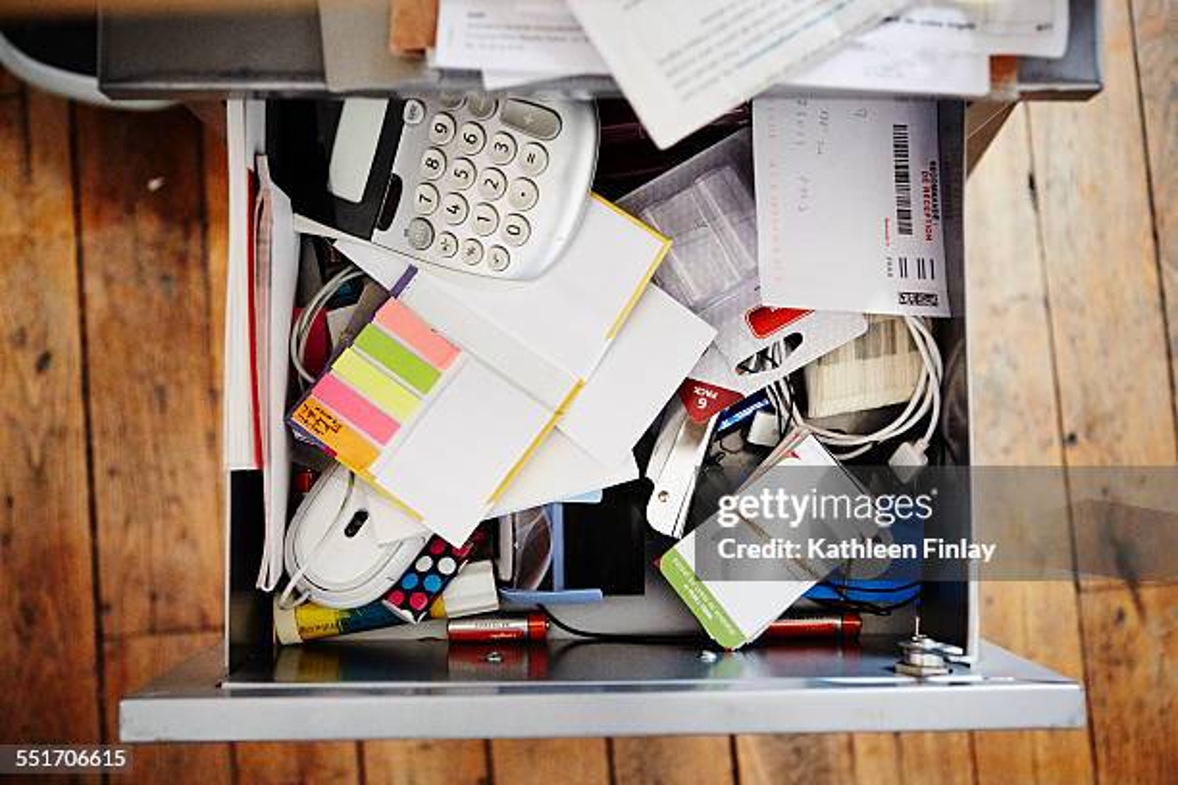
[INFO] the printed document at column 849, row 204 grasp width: 10 cm
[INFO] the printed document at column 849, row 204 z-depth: 91 cm
